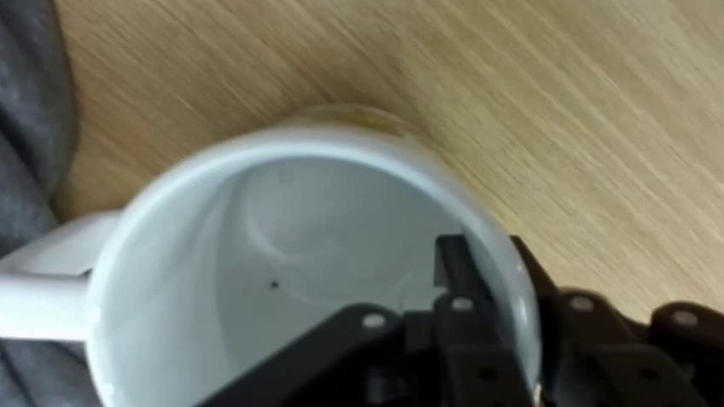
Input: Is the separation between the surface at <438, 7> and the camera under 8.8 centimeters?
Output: No.
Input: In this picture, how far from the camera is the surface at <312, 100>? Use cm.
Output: 20.5 centimeters.
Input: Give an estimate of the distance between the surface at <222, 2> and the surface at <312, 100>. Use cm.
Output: 4.1 centimeters.
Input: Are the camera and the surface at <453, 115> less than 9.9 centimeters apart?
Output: No.
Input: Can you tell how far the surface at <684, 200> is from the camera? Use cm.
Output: 21.4 centimeters.
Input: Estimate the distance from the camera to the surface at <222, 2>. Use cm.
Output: 19.5 centimeters.
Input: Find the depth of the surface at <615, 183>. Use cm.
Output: 21.3 centimeters.
